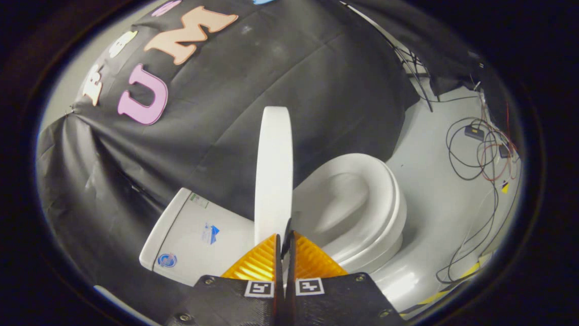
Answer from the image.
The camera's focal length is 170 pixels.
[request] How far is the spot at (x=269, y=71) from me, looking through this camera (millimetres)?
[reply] 567
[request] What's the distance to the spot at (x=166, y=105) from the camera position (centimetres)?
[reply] 56.2
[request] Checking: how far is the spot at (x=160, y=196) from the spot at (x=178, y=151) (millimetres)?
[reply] 259
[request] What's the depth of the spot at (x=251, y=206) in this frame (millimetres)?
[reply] 869
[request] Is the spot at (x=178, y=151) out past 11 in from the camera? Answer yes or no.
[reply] Yes
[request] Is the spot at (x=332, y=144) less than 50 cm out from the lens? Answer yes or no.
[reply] No
